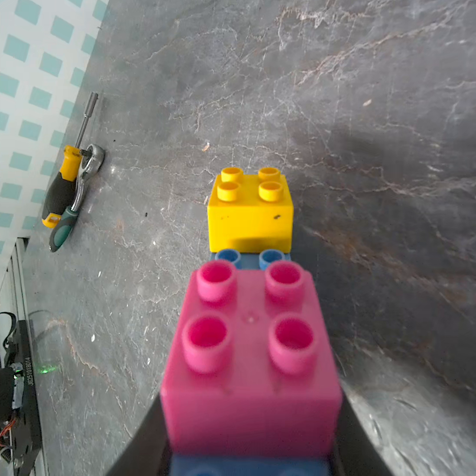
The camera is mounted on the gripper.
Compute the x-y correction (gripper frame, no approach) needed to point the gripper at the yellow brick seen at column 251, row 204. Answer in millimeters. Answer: Right 2mm, up 41mm.
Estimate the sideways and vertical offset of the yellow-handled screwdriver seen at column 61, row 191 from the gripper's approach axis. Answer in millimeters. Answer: Left 246mm, down 67mm.
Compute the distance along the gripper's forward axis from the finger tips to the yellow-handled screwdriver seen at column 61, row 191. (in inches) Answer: 11.5in.
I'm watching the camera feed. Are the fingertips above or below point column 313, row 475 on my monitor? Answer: Above.
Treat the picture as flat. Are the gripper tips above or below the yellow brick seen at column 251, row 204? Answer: Below.
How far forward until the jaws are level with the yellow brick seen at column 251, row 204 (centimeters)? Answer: 3.6cm.
